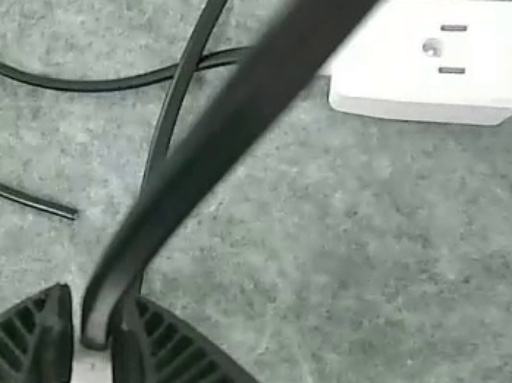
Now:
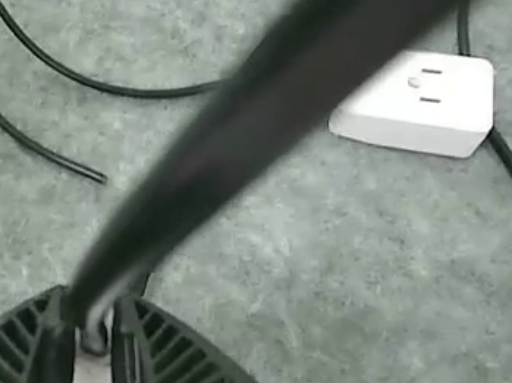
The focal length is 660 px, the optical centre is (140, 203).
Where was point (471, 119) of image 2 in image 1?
[504, 89]
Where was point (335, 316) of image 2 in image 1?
[352, 339]
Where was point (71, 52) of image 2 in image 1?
[11, 47]
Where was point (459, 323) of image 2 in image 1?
[493, 328]
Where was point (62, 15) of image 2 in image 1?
out of view
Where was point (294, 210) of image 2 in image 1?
[297, 217]
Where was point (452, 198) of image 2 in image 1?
[482, 174]
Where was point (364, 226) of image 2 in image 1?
[379, 225]
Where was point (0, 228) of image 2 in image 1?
out of view
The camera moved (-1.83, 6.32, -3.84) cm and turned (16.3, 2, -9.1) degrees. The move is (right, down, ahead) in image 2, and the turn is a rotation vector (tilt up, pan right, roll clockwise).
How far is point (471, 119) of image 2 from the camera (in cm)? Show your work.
Match in image 1: (504, 89)
Lens distortion: small
With the camera's turn undone = (504, 89) rotated by (-16.3, -2, 9.1) degrees = (474, 334)
Shift in y = 334 - 119 = 215 px
Pixels from centre = 334 - 203 = 131 px
Depth = (focal length * move down - pixels from centre * move ahead) / shift = (660 * 6.32 - 131 * (-3.84)) / 215 = (4171.2 - (-503.04)) / 215 = 4674.24 / 215 = 21.7 cm
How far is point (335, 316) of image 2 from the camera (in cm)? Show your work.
Match in image 1: (352, 339)
Lens distortion: small
With the camera's turn undone = (352, 339) rotated by (-16.3, -2, 9.1) degrees = (307, 585)
Shift in y = 585 - 316 = 269 px
Pixels from centre = 585 - 203 = 382 px
Depth = (focal length * move down - pixels from centre * move ahead) / shift = (660 * 6.32 - 382 * (-3.84)) / 269 = (4171.2 - (-1466.88)) / 269 = 5638.08 / 269 = 21.0 cm
